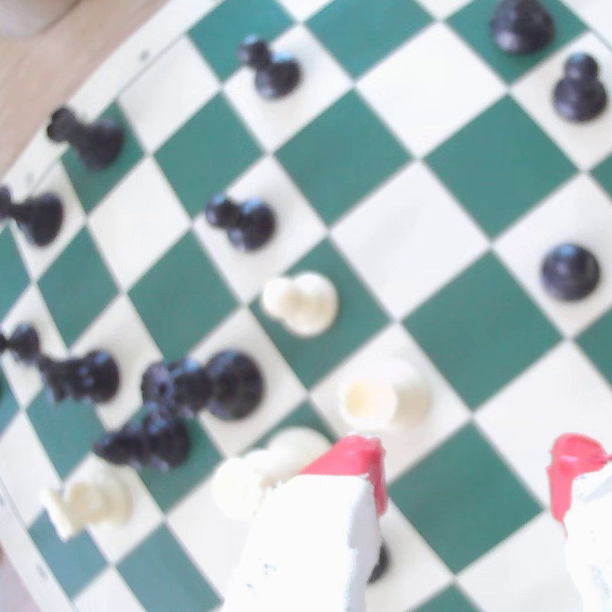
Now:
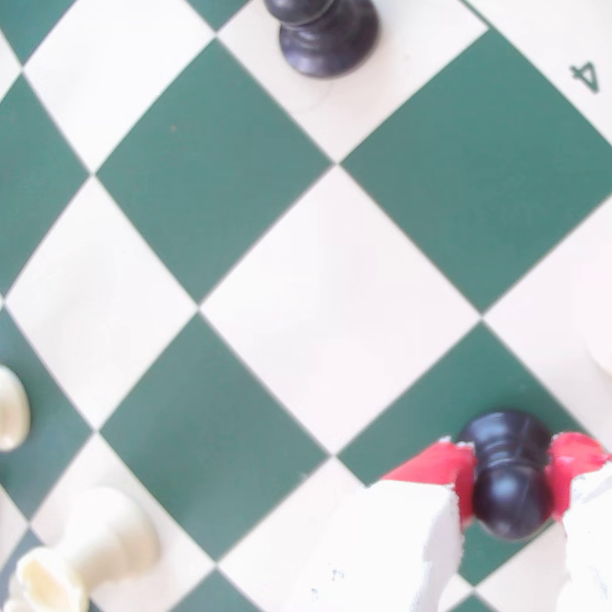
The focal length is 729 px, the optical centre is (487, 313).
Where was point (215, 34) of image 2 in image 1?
[508, 89]
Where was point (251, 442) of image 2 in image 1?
[518, 330]
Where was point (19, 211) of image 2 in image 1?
[354, 176]
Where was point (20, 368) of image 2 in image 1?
[339, 279]
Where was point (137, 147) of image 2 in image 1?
[455, 148]
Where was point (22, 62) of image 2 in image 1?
[355, 80]
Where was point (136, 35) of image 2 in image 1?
[452, 80]
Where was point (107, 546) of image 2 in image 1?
[411, 385]
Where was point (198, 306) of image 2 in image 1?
[493, 245]
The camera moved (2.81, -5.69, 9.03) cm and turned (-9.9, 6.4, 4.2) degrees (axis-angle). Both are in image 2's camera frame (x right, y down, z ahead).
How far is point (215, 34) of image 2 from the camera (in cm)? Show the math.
Same point in image 1: (508, 89)
Lens distortion: too large to triangulate
Estimated depth ≈ 12.0 cm
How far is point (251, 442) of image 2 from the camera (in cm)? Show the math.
Same point in image 1: (518, 330)
Lens distortion: too large to triangulate
Estimated depth ≈ 12.7 cm
